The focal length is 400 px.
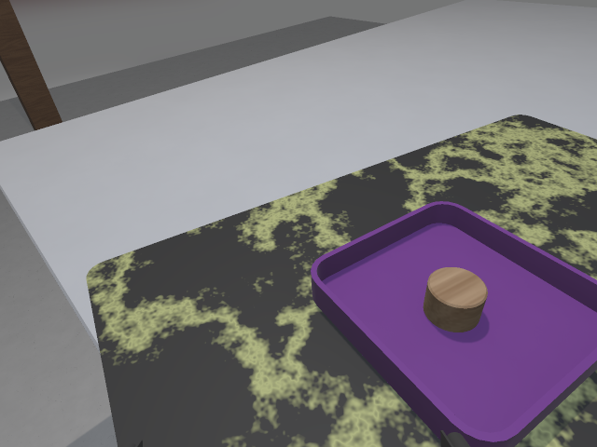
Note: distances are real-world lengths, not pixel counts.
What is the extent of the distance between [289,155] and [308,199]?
10.2cm

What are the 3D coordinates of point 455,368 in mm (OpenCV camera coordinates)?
(95, 88, 244)

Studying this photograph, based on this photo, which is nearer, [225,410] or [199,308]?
[225,410]

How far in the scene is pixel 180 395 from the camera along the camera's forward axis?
0.244 meters

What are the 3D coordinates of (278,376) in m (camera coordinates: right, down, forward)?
(-0.012, 0.095, 0.250)

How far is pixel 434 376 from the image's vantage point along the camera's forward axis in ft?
0.789

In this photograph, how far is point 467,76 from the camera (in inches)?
26.32

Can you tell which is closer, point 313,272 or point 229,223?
point 313,272

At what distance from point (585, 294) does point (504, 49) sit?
668 mm

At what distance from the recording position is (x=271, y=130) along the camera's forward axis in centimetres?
54.4

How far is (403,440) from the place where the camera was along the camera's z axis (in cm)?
21.6

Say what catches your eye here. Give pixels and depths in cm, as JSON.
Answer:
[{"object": "cylinder", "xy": [454, 299], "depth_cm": 25.3}, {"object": "tray", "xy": [482, 359], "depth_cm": 24.7}]

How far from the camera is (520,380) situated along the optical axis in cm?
23.5

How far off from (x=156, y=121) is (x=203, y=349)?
1.407 ft

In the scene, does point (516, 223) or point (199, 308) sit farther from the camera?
point (516, 223)

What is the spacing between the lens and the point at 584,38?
80.6 cm

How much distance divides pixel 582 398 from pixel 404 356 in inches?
3.89

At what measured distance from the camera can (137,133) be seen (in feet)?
1.852
